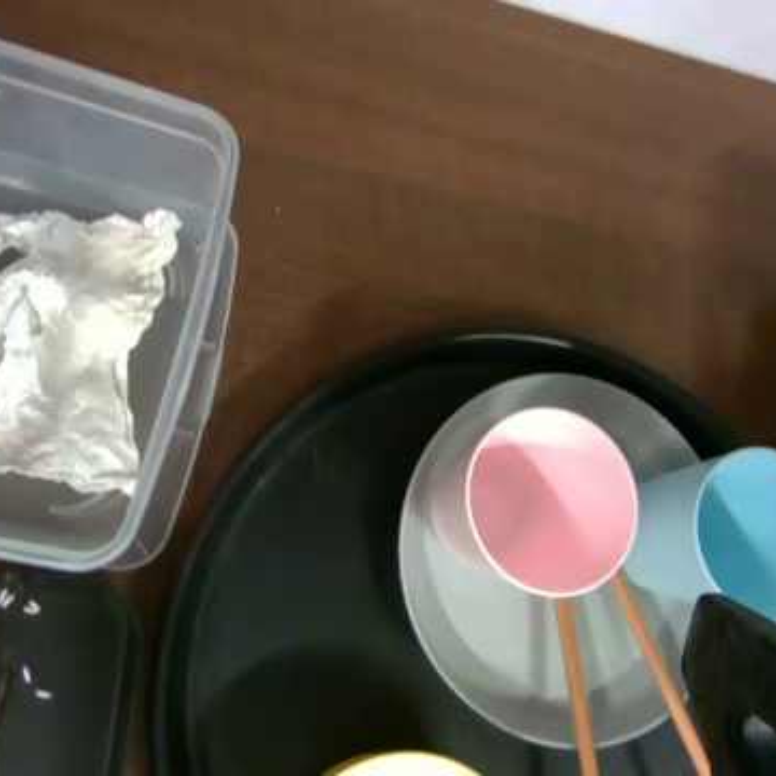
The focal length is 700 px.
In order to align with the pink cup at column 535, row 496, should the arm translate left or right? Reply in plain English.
From the hand's current position, the pink cup at column 535, row 496 is to the right.
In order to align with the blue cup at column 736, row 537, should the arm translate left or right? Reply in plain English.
From the hand's current position, the blue cup at column 736, row 537 is to the right.
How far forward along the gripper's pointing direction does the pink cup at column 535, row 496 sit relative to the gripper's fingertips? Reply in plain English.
Counting only the direction the gripper points, the pink cup at column 535, row 496 is ahead of the jaw tips by 182 mm.
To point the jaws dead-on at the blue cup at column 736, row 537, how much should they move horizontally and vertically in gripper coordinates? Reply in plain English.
The alignment correction needed for the blue cup at column 736, row 537 in the tool frame is 186 mm right and 141 mm down.
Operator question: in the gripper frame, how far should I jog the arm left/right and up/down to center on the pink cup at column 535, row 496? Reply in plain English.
To center the pink cup at column 535, row 496 on the tool axis, the gripper moves 79 mm right and 103 mm down.
